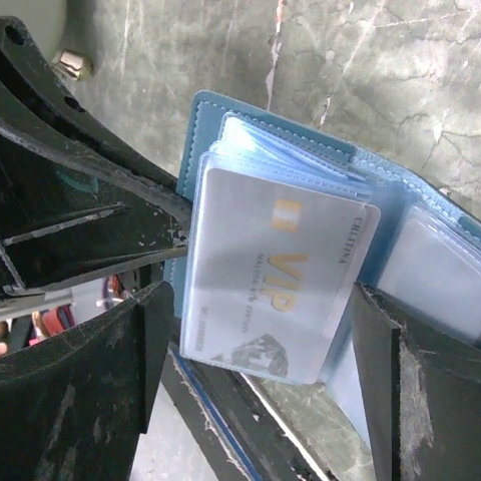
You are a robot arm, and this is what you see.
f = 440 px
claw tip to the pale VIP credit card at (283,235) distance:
3.0 cm
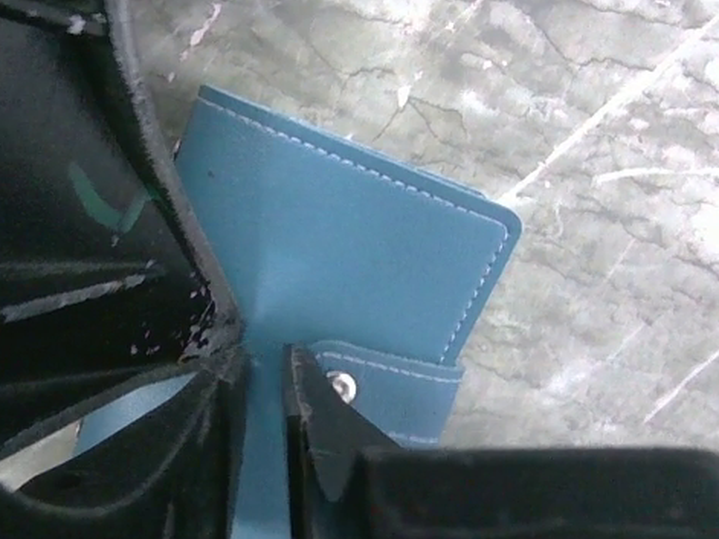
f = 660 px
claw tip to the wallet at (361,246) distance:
3.5 cm
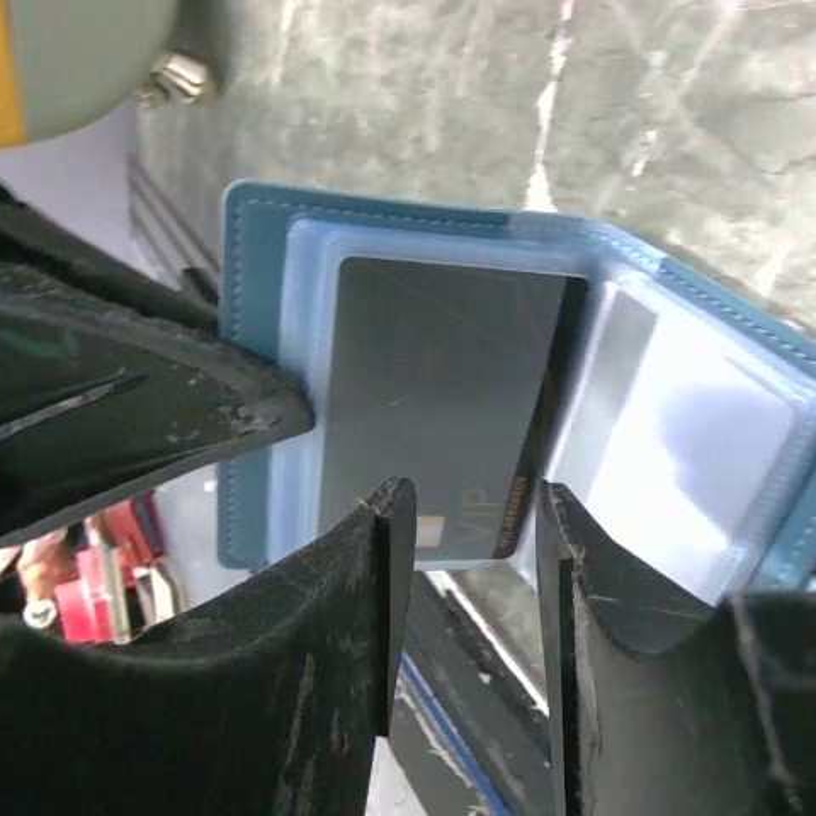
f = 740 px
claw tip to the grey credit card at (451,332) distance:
3.7 cm
